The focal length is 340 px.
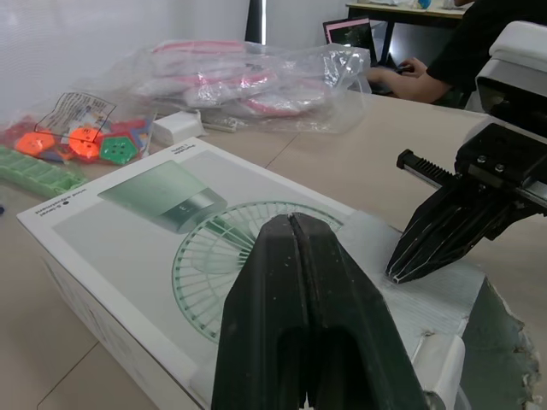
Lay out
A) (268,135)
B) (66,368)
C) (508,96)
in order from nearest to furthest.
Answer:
(508,96)
(66,368)
(268,135)

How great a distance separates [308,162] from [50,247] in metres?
0.31

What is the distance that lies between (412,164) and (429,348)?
0.12 m

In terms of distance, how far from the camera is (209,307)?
15.7 cm

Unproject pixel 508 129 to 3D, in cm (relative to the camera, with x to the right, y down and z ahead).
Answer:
(12.7, -4.1, 17.7)

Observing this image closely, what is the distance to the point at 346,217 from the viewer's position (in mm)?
217

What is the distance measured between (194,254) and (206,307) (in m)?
0.04

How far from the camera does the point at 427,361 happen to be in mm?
140

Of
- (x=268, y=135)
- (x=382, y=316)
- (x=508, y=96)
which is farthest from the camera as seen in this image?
(x=268, y=135)

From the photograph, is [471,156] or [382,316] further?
[471,156]

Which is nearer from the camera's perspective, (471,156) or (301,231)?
(301,231)

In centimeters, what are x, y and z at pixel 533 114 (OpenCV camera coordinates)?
(13.0, -4.5, 16.4)

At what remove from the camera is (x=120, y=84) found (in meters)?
0.49

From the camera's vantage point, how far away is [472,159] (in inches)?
6.97

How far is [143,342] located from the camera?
0.14m

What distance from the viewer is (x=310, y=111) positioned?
19.29 inches

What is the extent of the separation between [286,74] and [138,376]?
47.4cm

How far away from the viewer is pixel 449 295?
0.17 meters

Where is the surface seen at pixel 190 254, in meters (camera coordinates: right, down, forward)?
(-0.045, 0.027, 0.183)

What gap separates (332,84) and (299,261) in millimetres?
532

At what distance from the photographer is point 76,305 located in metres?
0.22

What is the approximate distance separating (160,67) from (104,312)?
0.43m

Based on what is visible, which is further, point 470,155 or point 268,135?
point 268,135
